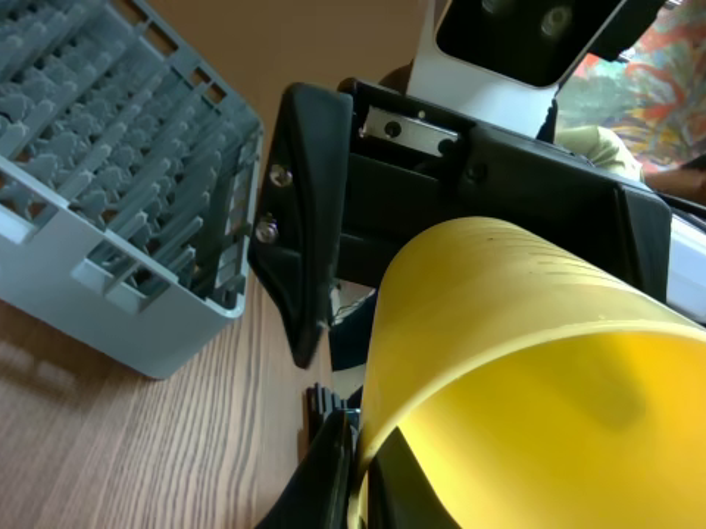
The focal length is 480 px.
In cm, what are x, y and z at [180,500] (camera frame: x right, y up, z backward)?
(-14.1, -19.3, -39.0)

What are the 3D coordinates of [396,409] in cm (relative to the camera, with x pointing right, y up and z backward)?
(0.7, -2.3, -7.4)

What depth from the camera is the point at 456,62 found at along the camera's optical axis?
158 millimetres

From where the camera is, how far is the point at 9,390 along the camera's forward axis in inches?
13.22

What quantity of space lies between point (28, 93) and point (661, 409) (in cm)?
60.4

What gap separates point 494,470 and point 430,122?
0.365 ft

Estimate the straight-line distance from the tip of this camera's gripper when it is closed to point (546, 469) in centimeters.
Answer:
5.8

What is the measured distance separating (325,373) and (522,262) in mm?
612

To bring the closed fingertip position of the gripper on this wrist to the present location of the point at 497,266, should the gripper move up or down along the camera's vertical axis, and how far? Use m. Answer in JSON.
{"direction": "up", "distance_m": 0.034}

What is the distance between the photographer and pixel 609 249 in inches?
5.82

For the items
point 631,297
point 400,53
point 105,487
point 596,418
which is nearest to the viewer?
point 631,297

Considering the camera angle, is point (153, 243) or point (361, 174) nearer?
point (361, 174)

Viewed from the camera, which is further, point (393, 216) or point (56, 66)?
point (56, 66)

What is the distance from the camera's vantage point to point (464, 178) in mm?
160

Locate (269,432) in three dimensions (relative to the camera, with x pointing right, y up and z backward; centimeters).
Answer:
(-9.0, -18.3, -51.9)

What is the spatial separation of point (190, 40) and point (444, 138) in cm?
68.5

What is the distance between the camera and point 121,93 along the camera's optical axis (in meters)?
0.629

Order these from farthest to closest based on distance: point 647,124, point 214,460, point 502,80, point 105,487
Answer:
point 647,124, point 214,460, point 105,487, point 502,80

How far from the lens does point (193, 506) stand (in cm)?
39.6

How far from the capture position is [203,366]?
1.633 ft

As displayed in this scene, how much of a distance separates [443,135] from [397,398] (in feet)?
0.366

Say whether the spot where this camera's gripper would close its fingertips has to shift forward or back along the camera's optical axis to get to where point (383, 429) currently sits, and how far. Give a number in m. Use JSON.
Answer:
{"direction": "back", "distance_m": 0.020}

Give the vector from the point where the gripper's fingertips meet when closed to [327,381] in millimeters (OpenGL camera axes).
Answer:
(-37, -131, -581)

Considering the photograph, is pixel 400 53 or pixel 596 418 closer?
pixel 596 418

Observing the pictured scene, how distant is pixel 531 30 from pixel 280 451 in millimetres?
481

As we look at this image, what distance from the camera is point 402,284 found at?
11.7cm

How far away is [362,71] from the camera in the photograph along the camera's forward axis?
781 mm
